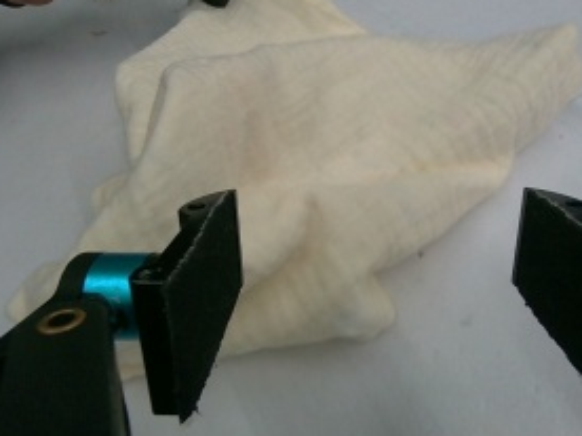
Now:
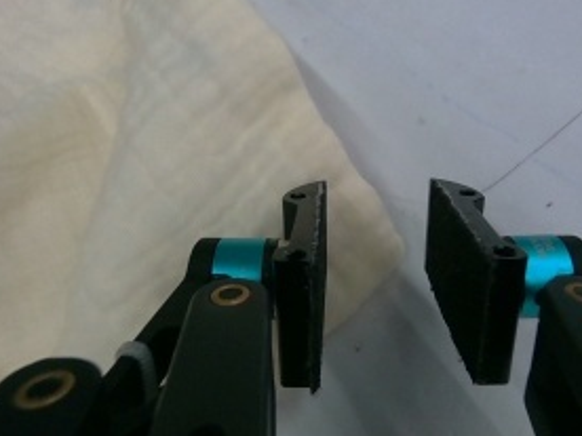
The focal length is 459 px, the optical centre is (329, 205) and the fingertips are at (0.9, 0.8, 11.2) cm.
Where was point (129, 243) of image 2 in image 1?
[338, 136]
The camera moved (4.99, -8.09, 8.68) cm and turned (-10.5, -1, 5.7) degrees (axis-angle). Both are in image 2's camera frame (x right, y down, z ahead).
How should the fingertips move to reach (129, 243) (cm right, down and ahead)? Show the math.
In image 1: (338, 136)
Lens distortion: small
Corrected for the turn = (338, 136) rotated by (10.5, 1, -5.7) degrees = (335, 46)
Disparity in x = 335 - 129 = 206 px
Pixels from centre = 335 - 329 = 6 px
Depth = (focal length · move right - pixels from centre · move ahead) / disparity = (459 · 4.99 - 6 · 8.68) / 206 = (2290.41 - 52.08) / 206 = 2238.33 / 206 = 10.9 cm
Right of the camera = (x - centre x) · depth / focal length = (129 - 329) · 10.9 / 459 = -4.7 cm
Down from the camera = (y - centre y) · depth / focal length = (243 - 205) · 10.9 / 459 = 0.9 cm
Offset = (right, down, depth) - fingertips = (-4.7, 0.9, 10.9) - (0.9, 0.8, 11.2) = (-5.6, 0.1, -0.3) cm
Between the fingers? no
